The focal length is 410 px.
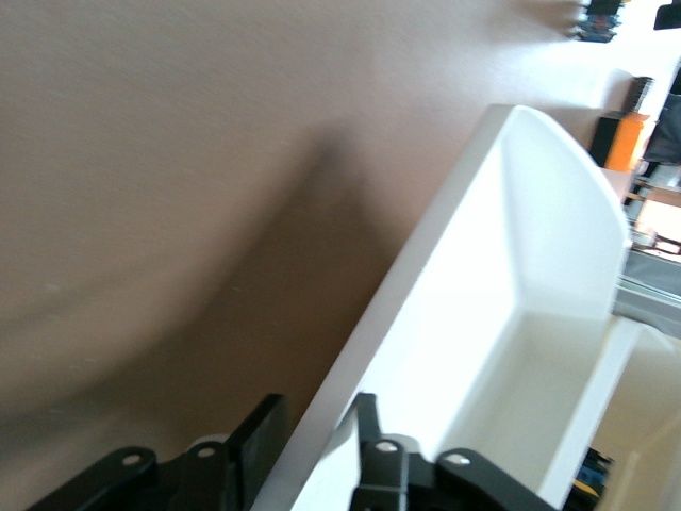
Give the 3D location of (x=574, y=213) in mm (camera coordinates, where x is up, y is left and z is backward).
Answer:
(26, -126, -225)

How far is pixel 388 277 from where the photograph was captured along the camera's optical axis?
0.154m

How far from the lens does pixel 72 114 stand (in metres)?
0.125

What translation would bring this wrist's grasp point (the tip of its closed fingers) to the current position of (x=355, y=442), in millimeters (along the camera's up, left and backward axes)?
(-28, -16, -39)

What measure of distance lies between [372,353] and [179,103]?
112 millimetres

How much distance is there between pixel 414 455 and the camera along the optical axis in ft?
0.396

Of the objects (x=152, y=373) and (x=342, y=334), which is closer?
(x=152, y=373)

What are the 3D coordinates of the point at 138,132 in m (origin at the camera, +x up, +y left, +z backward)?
(0.044, 0.071, -0.141)

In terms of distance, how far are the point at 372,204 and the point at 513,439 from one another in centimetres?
17.1

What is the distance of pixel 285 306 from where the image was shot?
23.4 cm

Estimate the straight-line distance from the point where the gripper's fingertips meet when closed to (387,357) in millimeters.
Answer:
55

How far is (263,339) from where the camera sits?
0.229m

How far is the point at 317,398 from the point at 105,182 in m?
0.102

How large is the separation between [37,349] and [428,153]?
0.245 m

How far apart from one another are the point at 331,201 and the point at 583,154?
129 millimetres

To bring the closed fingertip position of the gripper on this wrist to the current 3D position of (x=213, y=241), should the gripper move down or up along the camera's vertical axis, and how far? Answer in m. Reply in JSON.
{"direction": "up", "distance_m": 0.071}

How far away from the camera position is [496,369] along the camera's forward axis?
282mm

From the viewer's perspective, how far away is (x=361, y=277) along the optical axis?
282mm

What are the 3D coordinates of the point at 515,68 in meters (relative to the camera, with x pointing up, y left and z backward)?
(0.160, -0.144, -0.342)

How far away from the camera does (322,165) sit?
21.5cm

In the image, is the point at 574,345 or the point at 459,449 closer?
the point at 459,449

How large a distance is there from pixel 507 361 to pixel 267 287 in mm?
177

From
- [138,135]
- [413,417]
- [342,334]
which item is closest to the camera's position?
[138,135]

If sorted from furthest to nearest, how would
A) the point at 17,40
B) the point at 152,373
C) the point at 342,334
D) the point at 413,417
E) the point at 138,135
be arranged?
the point at 342,334, the point at 413,417, the point at 152,373, the point at 138,135, the point at 17,40

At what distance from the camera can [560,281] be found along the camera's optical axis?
0.867 ft

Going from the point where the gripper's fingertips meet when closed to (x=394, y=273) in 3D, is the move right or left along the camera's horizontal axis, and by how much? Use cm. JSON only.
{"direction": "right", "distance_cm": 2.9}

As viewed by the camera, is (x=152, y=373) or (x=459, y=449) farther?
(x=152, y=373)
